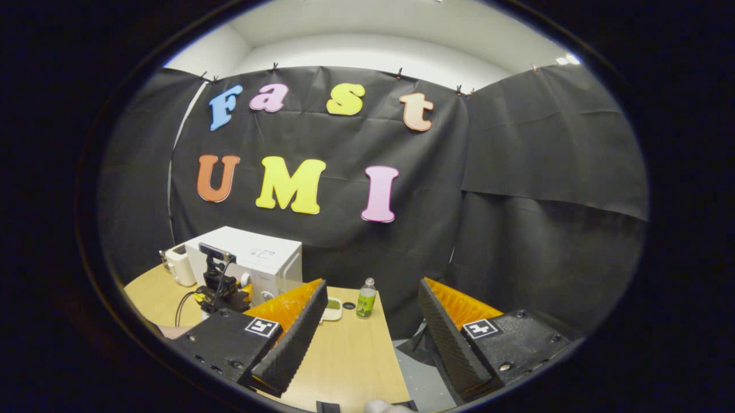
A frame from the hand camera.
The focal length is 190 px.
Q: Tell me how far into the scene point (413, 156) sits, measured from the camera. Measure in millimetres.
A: 894 mm
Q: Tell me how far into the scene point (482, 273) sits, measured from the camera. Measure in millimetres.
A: 701 mm
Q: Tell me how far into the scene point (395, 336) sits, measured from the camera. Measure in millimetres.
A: 1029 mm
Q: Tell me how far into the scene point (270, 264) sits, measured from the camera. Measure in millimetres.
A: 505 mm
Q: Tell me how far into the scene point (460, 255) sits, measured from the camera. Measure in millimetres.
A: 885 mm
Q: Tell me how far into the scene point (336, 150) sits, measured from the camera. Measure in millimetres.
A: 905 mm
